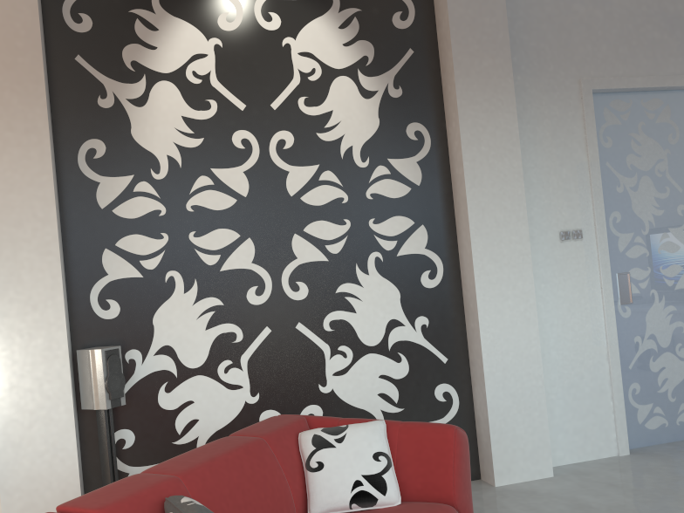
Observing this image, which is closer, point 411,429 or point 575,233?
point 411,429

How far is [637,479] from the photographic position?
183 inches

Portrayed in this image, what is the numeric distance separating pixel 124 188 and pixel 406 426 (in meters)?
2.16

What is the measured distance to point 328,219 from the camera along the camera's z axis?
4764 millimetres

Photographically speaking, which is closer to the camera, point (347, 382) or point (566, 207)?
point (347, 382)

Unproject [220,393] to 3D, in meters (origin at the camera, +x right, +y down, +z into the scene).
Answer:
(-0.72, 0.80, 4.55)

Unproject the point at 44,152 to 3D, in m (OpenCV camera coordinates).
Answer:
(-1.61, -0.56, 4.16)

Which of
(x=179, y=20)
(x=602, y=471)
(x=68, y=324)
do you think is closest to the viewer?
(x=68, y=324)

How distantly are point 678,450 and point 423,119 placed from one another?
9.14 feet

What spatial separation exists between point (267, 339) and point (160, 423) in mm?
778

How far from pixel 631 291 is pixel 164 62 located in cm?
346

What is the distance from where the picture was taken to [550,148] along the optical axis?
518 cm

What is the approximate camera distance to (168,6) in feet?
15.0

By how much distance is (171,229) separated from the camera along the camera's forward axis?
4.51m

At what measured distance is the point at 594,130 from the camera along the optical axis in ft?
17.2

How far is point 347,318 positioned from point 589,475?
1792mm

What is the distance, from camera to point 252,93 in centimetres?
468

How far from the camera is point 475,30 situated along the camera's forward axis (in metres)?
4.86

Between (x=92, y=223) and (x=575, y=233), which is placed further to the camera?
(x=575, y=233)

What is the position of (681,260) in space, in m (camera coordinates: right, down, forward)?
(2.41, 0.03, 5.51)

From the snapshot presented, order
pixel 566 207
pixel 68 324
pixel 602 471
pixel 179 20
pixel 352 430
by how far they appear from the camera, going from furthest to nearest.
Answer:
pixel 566 207, pixel 602 471, pixel 179 20, pixel 68 324, pixel 352 430

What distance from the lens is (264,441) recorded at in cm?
331

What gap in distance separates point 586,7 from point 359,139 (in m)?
1.89
